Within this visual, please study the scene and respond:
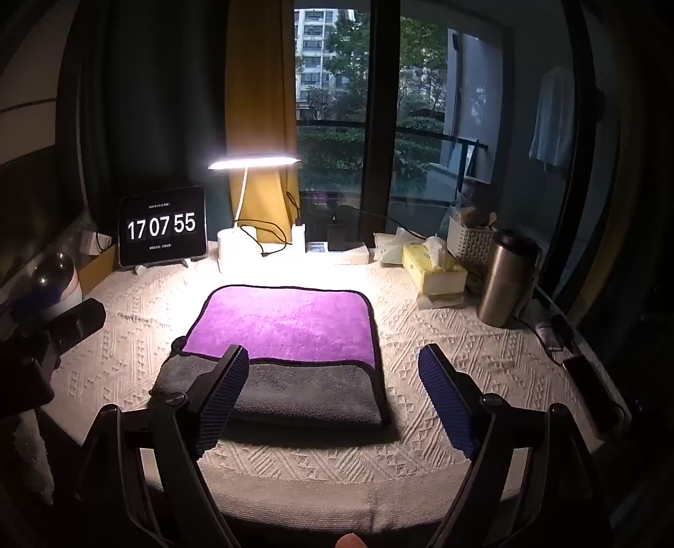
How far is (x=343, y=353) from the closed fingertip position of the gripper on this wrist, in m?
0.242

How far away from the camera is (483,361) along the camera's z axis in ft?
1.099

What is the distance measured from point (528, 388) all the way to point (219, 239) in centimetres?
66.2

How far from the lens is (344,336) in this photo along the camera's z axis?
1.283ft

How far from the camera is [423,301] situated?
46.7cm

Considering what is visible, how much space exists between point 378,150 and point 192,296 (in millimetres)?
573

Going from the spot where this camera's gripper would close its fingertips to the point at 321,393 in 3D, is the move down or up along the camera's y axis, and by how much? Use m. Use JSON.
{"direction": "down", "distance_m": 0.104}

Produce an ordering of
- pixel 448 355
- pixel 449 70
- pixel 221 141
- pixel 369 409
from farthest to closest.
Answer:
pixel 449 70
pixel 221 141
pixel 448 355
pixel 369 409

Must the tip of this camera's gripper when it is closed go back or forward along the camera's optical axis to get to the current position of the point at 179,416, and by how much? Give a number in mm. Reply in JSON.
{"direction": "back", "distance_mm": 68}

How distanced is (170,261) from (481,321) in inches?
27.95

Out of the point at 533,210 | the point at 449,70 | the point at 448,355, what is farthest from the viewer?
the point at 449,70

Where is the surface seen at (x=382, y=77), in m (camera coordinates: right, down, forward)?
(0.132, -0.535, 0.545)

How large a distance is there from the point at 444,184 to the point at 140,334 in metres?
2.535

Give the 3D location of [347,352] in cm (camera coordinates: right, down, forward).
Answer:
(2.0, 11.0, 36.1)

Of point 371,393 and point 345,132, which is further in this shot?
point 345,132

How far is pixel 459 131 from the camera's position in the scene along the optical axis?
210.0 centimetres

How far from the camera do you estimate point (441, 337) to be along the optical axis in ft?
1.291

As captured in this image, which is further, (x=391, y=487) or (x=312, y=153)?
(x=312, y=153)

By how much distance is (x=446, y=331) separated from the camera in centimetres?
40.8

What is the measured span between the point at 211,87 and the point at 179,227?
34.5 cm

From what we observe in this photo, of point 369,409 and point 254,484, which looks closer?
point 254,484

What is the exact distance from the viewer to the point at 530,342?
1.191 ft

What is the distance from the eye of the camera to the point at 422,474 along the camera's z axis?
205 millimetres

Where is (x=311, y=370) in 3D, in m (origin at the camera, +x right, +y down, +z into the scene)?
(-0.029, 0.125, 0.327)

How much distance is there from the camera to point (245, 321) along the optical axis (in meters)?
0.411

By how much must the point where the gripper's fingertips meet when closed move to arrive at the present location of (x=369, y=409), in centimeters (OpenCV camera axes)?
(4.0, 11.7, 13.7)

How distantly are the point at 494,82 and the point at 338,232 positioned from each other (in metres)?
2.331
